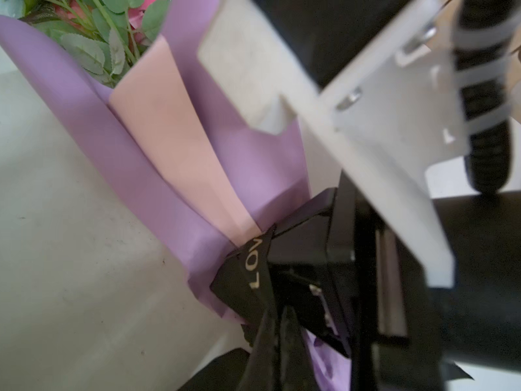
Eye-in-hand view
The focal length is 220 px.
Operator: Give the along-axis distance from the fingertip plane to the black ribbon at column 253, row 271. Give it in inches. Tell me briefly.
Robot: Approximately 0.5 inches.
Operator: in my own camera frame should I move up or down so I'm pointing straight at the black ribbon at column 253, row 271
Tell me briefly.
Robot: Needs to go up.
Operator: Tell me the sideways offset of the black ribbon at column 253, row 271 relative to the end effector. Give it in inches. Tell me briefly.
Robot: Maybe 0.4 inches to the left.
